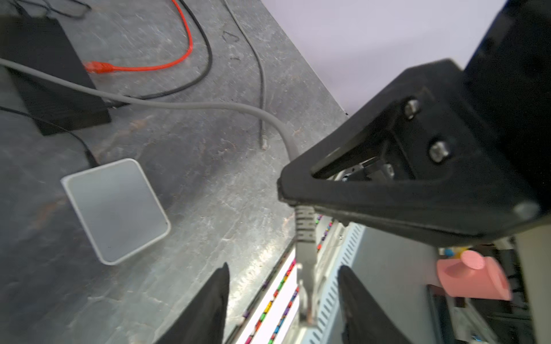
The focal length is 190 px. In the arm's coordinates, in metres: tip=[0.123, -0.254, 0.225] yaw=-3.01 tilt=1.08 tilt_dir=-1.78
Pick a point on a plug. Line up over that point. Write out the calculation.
Plug: at (307, 291)
Spot straight below the gripper: (277, 281)
Offset right in the image: about -0.001 m
Offset up in the image: about -0.004 m
Image right, in the arm's axes = (cos(yaw), sin(yaw)) = (cos(-3.01), sin(-3.01)) = (-0.991, -0.131)
Image up, in the arm's axes = (-sin(yaw), cos(yaw)) = (0.131, -0.991)
Move = offset right * image right + offset up * image up = -0.001 * (-0.991, -0.131) + (-0.004) * (0.131, -0.991) = (0.000, 0.004) m
Goal = tip + move = (0.123, -0.254) + (0.000, 0.004) = (0.123, -0.250) m
Length of the move = sqrt(0.000^2 + 0.004^2) = 0.004 m
Already lined up (within 0.02 m)? 0.004 < 0.02, so yes
